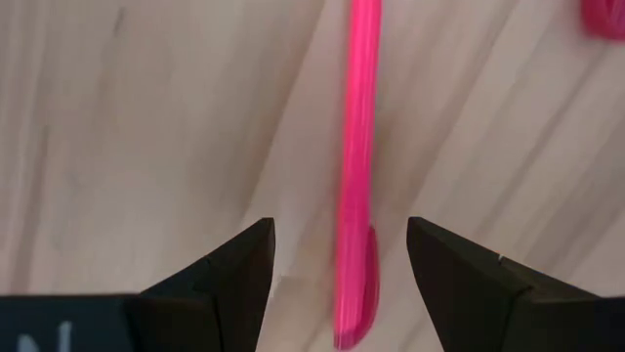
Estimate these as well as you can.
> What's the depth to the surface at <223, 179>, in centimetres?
10.9
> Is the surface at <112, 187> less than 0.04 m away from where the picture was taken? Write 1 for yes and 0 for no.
0
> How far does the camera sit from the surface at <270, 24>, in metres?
0.096
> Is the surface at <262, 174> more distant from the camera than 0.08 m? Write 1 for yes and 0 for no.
1
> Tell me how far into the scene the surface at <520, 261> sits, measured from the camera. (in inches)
5.1
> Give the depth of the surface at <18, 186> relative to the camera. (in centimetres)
10.4
